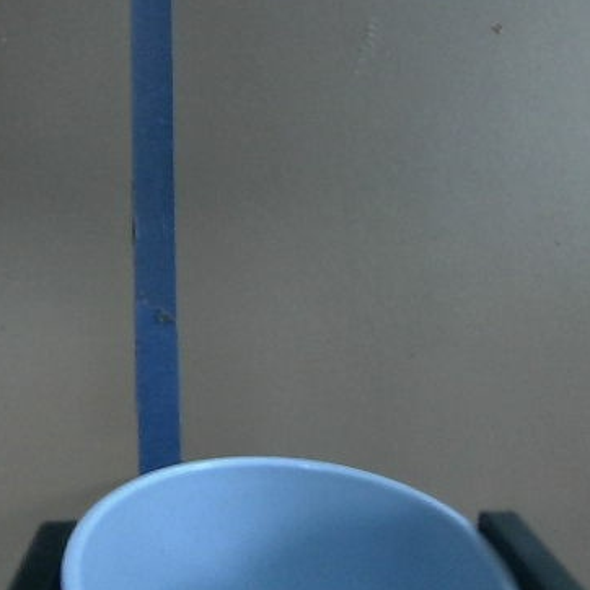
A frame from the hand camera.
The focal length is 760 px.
What left-right and up-down translation of the end effector aligns it with the cup, leaving depth alone (cm)?
Left 0.5cm, down 0.4cm.
